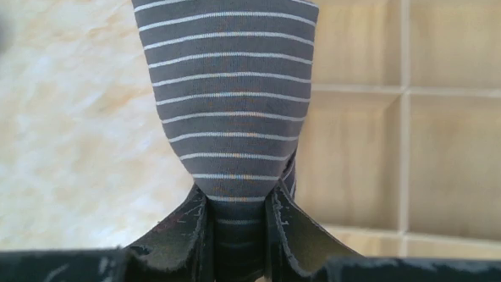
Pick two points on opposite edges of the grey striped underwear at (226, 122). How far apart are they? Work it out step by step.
Physical size ≈ 4.7 cm
Opposite edges: (167, 136), (308, 103)
Apparent size = √((308 − 167)² + (136 − 103)²) = 145 px
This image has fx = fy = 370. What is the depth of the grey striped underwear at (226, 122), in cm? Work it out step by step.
Distance = focal length × physical size ÷ apparent size = 370 × 4.7 ÷ 145 = 12.0 cm
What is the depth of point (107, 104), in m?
0.384
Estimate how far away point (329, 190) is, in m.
0.314
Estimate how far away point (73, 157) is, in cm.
37.4
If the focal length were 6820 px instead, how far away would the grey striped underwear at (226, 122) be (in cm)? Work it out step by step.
Distance = focal length × physical size ÷ apparent size = 6820 × 4.7 ÷ 145 = 221.1 cm
